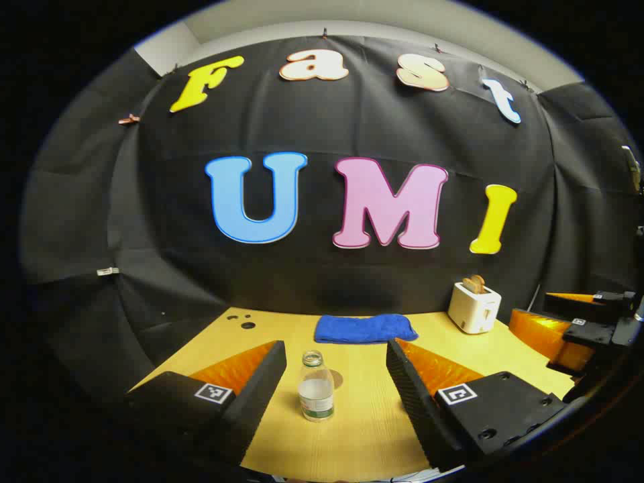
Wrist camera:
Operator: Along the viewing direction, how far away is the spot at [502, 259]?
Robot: 0.612 metres.
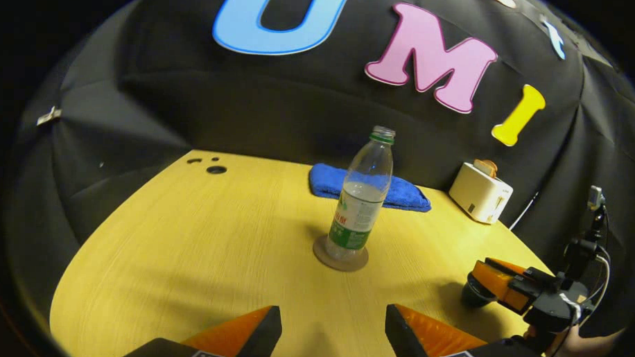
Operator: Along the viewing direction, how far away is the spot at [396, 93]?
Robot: 0.499 metres.
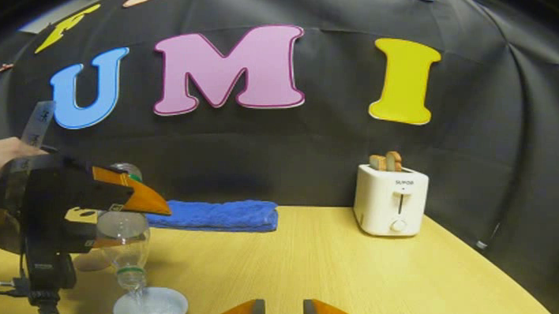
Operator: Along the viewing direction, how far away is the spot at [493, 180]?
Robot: 0.579 metres.
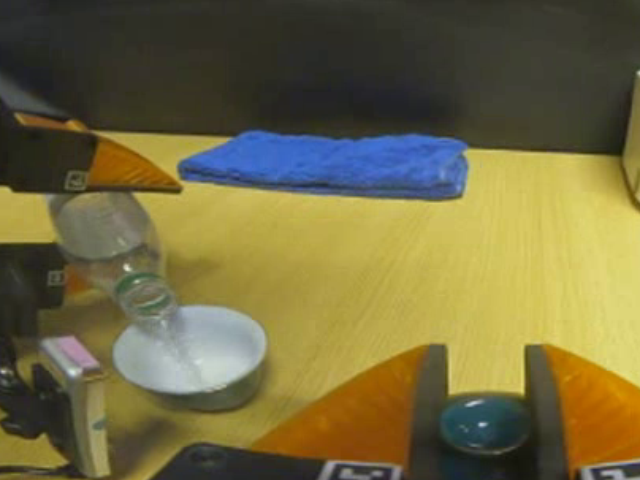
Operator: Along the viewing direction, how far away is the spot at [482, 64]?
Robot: 0.571 metres.
